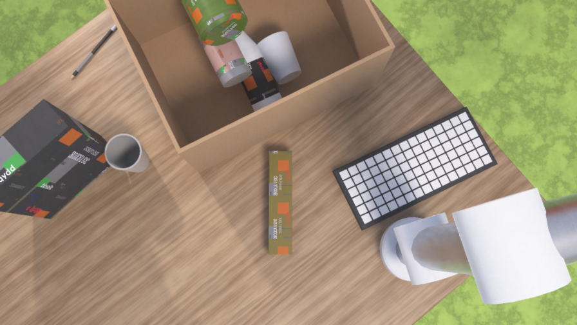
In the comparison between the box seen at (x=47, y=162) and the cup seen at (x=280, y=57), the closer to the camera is the box.
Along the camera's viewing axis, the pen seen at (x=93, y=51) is 1187 mm out.
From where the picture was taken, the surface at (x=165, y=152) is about 1161 mm away.
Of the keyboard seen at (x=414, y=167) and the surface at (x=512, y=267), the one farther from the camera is the keyboard seen at (x=414, y=167).
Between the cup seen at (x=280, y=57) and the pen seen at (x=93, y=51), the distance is 390 mm.
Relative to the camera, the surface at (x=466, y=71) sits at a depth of 2004 mm.
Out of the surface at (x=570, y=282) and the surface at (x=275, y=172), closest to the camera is the surface at (x=275, y=172).
